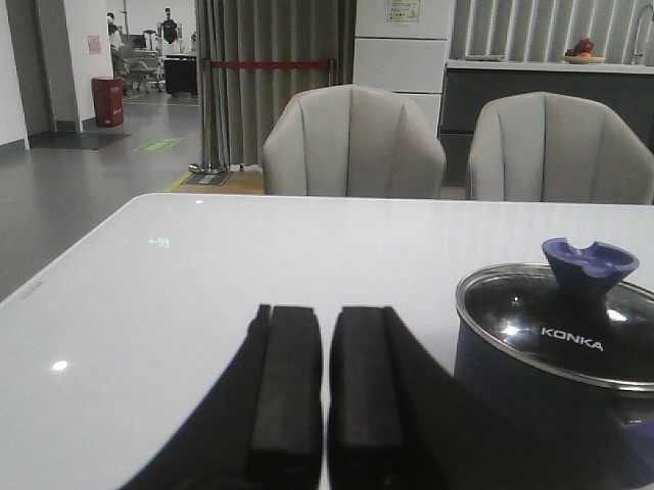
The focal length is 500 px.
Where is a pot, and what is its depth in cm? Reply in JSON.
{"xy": [555, 347], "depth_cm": 31.3}
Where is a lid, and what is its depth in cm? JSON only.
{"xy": [577, 336], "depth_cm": 31.5}
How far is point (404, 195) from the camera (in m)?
1.344
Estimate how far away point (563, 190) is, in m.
1.357
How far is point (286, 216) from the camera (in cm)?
81.8
